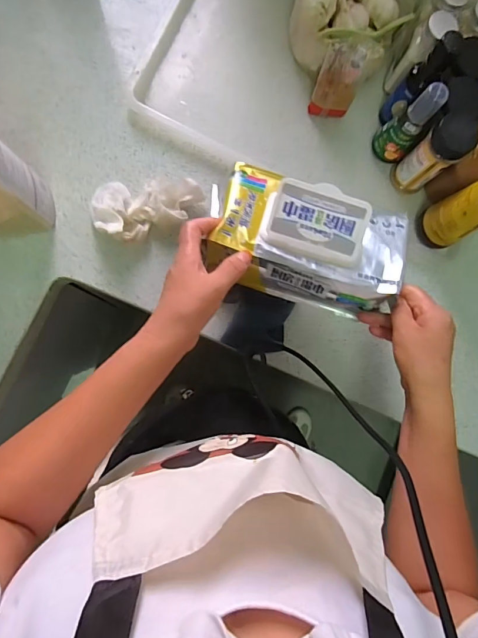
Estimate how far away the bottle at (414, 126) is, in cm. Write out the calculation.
Opposite edges: (376, 157), (446, 86)
Real span ~ 13.6 cm
Span in pixels = sqrt((446 - 376)**2 + (157 - 86)**2) = 100 px
Focal length ~ 400 px
Distance from the camera = focal length * real span / span in pixels = 400 * 13.6 / 100 = 54.4 cm
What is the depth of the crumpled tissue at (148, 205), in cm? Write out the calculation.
Opposite edges: (90, 213), (206, 207)
Real span ~ 15.4 cm
Span in pixels = sqrt((206 - 90)**2 + (213 - 207)**2) = 116 px
Distance from the camera = focal length * real span / span in pixels = 400 * 15.4 / 116 = 53.1 cm
